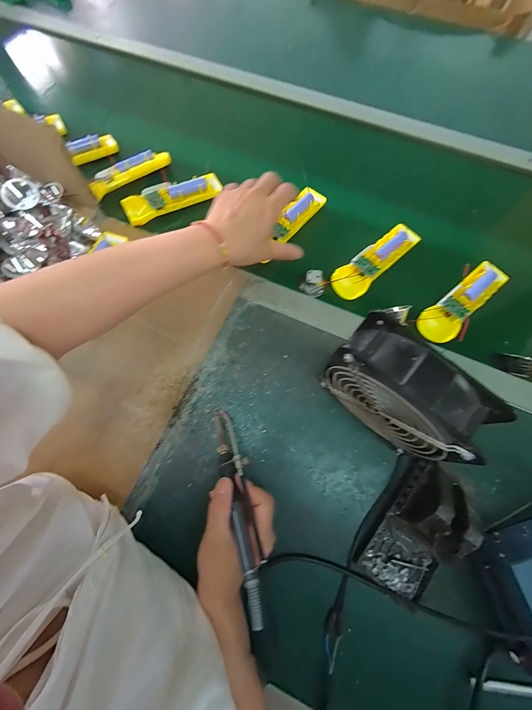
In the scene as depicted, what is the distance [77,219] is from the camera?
0.402 metres

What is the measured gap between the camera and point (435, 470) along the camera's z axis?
314 millimetres

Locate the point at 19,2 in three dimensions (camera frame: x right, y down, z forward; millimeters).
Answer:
(-528, -755, 596)

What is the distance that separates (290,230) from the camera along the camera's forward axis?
17.01 inches

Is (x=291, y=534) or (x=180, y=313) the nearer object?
(x=291, y=534)

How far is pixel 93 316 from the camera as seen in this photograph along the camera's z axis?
0.814ft

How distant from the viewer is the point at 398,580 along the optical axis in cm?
30.3

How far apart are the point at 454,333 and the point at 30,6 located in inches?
42.53

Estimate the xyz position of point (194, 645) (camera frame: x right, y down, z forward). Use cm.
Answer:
(-5.7, 22.9, 21.9)

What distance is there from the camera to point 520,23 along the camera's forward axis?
21.08 inches

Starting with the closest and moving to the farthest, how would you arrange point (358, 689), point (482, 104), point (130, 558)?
point (130, 558) → point (358, 689) → point (482, 104)

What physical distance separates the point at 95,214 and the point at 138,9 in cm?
64.7

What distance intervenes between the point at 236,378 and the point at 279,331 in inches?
3.63

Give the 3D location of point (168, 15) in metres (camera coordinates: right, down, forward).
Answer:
(-0.242, -0.839, 0.688)

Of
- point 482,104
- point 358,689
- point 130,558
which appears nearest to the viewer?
point 130,558

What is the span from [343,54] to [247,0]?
293 millimetres

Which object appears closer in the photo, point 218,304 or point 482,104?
point 218,304

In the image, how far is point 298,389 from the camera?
1.244 feet

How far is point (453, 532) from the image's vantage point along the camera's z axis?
0.877ft

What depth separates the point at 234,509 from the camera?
0.900 ft

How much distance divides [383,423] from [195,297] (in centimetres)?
29.6

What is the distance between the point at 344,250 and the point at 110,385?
42.7cm

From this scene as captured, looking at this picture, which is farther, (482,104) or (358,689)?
(482,104)
